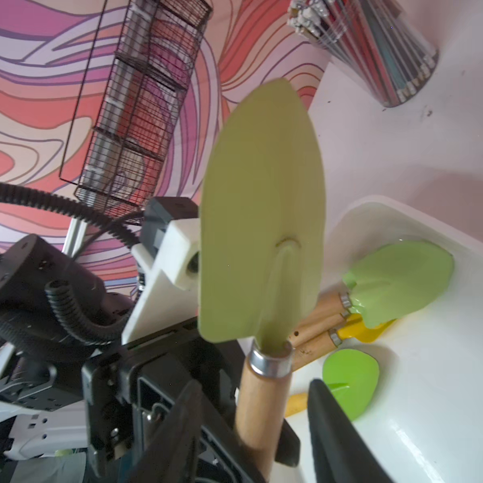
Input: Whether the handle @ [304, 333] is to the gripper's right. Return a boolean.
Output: true
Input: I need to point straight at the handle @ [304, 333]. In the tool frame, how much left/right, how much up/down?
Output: right by 6.4 cm, down by 16.2 cm
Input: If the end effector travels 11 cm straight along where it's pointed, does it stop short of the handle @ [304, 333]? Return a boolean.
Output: true
